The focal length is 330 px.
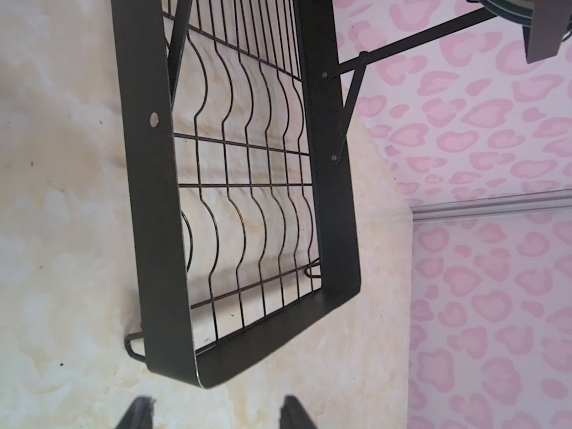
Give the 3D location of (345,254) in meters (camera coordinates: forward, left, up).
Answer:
(0.433, -0.068, -0.047)

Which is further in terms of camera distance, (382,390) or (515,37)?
(382,390)

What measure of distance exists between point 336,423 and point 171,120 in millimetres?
472

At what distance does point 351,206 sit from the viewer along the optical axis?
0.425m

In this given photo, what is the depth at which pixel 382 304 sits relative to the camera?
2.320 feet

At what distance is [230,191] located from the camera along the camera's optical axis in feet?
1.079

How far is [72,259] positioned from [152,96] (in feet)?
0.361

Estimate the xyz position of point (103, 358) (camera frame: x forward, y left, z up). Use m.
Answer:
(0.203, 0.124, -0.092)

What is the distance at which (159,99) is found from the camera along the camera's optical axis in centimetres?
18.6

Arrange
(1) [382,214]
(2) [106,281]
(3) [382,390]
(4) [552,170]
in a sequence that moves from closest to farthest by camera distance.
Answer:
1. (2) [106,281]
2. (3) [382,390]
3. (1) [382,214]
4. (4) [552,170]

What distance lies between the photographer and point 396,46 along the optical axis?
1.285 ft

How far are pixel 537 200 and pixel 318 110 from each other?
704 millimetres

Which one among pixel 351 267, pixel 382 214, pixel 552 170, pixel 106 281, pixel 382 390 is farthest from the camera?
pixel 552 170

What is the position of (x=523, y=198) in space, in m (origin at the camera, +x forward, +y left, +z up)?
(0.917, -0.538, 0.031)

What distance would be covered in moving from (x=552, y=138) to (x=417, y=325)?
0.462m

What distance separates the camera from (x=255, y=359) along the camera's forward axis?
0.232m

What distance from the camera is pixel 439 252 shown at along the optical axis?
97.3 cm

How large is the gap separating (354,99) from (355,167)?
9.79 inches

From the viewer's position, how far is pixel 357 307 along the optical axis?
23.60 inches

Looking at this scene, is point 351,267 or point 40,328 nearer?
point 40,328

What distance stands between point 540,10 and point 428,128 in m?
0.558

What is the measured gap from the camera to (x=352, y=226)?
16.80 inches
